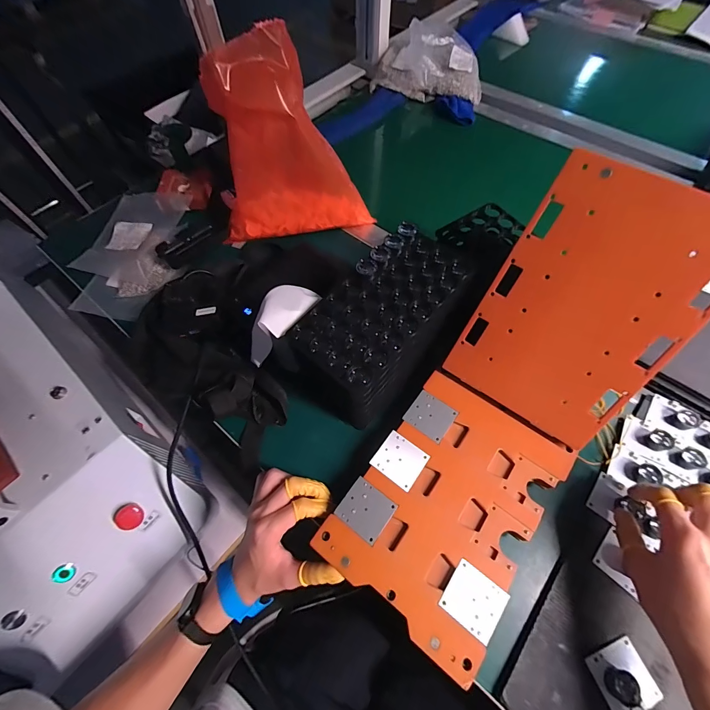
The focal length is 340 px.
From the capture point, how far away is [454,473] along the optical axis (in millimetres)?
349

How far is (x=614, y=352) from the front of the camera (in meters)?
0.308

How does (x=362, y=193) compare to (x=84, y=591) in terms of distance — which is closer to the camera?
(x=84, y=591)

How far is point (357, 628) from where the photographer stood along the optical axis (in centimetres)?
46.1

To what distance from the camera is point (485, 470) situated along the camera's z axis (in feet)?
1.150

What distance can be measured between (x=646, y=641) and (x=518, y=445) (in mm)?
192

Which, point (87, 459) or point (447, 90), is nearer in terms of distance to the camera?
point (87, 459)

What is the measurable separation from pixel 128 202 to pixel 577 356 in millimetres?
654

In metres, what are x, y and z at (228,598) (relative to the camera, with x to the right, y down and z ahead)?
(-0.130, 0.251, 0.346)

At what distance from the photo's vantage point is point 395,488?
1.124ft

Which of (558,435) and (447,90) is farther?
(447,90)

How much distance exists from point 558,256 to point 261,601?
46.9cm

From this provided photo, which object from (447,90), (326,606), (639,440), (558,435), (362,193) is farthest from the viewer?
(362,193)

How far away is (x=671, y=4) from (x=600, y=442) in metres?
1.168

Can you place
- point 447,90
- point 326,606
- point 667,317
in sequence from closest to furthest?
point 667,317 < point 326,606 < point 447,90

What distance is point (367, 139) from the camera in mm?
961

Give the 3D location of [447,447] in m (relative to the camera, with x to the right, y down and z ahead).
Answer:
(0.099, 0.099, 0.362)

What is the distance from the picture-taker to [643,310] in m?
0.289

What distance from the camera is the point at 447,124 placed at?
0.705 meters

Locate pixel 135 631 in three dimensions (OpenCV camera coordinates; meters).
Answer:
(-0.298, 0.376, 0.458)

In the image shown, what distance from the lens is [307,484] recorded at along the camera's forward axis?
35.0cm

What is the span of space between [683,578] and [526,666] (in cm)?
15.0

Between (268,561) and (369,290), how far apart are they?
0.941 feet
